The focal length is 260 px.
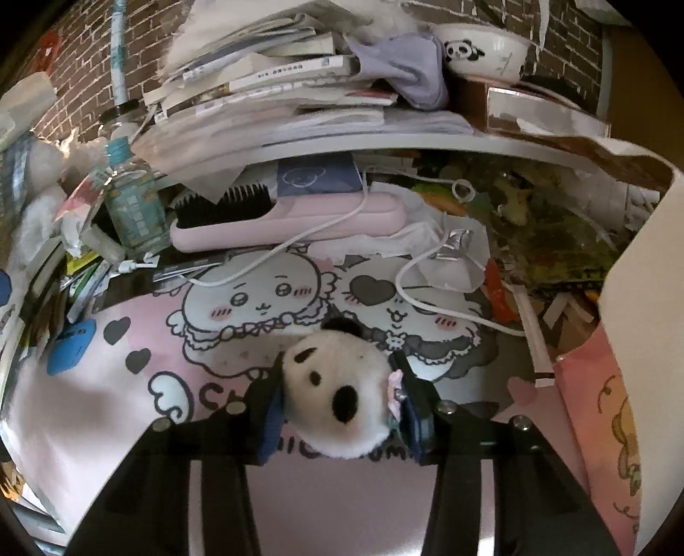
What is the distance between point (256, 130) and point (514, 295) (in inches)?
9.44

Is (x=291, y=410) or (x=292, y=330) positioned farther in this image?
(x=292, y=330)

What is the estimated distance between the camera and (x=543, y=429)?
0.095 metres

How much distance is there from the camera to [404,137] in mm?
170

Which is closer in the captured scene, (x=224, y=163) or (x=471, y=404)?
(x=471, y=404)

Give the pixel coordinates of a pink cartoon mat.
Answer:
(107, 410)

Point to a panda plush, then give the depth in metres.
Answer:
(337, 402), 0.083 metres

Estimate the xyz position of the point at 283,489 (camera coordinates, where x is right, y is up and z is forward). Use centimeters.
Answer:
(-2.5, -8.6, 8.7)

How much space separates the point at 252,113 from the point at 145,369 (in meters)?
0.222

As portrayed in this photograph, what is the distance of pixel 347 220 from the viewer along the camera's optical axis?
186 millimetres

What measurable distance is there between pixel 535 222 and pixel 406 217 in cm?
15.8

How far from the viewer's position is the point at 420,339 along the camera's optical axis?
14.2 cm

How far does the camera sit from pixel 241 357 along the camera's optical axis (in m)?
0.133

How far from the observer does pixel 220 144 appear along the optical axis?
0.606 feet

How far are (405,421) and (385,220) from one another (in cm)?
14.7

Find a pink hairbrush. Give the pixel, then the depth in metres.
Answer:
(300,222), 0.182 metres

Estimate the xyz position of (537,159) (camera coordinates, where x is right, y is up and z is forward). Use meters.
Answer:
(0.171, 0.114, 0.160)

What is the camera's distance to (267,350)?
137 mm

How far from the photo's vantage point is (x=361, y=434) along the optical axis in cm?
7.7

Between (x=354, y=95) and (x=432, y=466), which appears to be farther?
(x=354, y=95)
